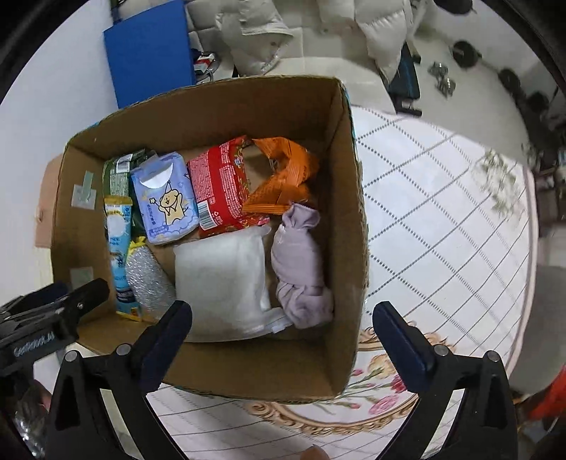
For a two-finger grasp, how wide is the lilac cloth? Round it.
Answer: Approximately 5 centimeters.
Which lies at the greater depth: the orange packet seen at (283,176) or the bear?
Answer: The bear is deeper.
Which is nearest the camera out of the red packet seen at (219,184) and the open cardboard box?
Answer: Closer: the open cardboard box
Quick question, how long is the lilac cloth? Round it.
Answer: close to 11 centimeters
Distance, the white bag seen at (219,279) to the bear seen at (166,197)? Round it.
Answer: ~12 centimeters
